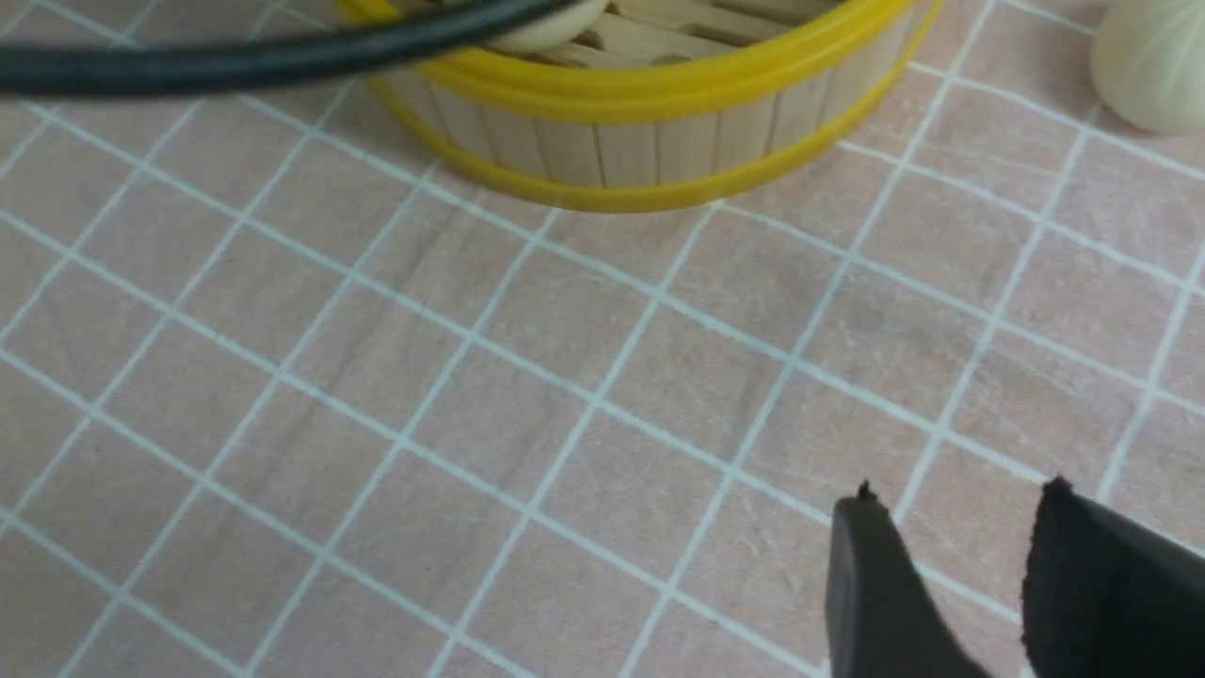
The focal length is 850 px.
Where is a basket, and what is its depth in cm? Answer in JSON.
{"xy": [697, 97], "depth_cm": 23.7}
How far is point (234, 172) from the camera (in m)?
0.311
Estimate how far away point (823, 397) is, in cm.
26.4
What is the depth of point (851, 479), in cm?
25.5
